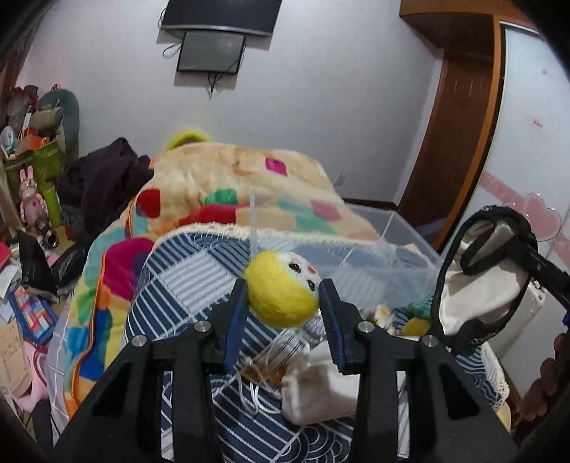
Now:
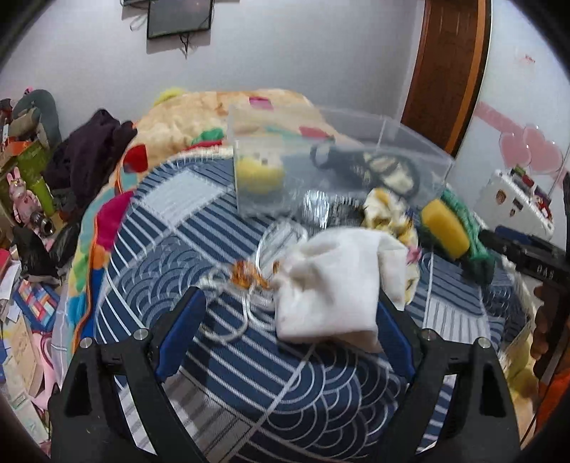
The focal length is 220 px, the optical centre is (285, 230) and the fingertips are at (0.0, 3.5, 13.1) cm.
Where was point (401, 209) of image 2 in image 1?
[390, 322]
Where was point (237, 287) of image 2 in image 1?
[248, 379]
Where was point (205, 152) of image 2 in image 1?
[221, 228]
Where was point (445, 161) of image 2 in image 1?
[428, 269]
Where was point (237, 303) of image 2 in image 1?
[247, 393]
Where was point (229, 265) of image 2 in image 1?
[241, 358]
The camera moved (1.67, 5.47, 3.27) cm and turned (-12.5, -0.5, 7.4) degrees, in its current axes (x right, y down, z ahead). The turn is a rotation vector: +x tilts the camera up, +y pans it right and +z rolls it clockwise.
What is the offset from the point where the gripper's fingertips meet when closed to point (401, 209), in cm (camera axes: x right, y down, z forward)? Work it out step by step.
Same point in image 1: (390, 322)
Lens distortion: too large to triangulate
Depth by eye ~ 15.7 cm
Right of the camera ~ 9.2 cm
Down from the camera ~ -1.6 cm
From the fingertips = (right, down, depth) - fingertips = (9.2, -1.6, 15.7) - (0.0, 3.5, 13.1) = (9.2, -5.1, 2.6) cm
Between the fingers? no
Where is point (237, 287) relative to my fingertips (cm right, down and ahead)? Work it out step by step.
Same point in image 1: (248, 379)
Lens distortion: too large to triangulate
Depth by eye ~ 14.7 cm
Right of the camera ~ -3.3 cm
Down from the camera ~ 4.0 cm
From the fingertips = (right, down, depth) - fingertips = (-3.3, 4.0, 14.7) - (0.0, 3.5, 13.1) = (-3.3, 0.5, 1.6) cm
Between the fingers? maybe
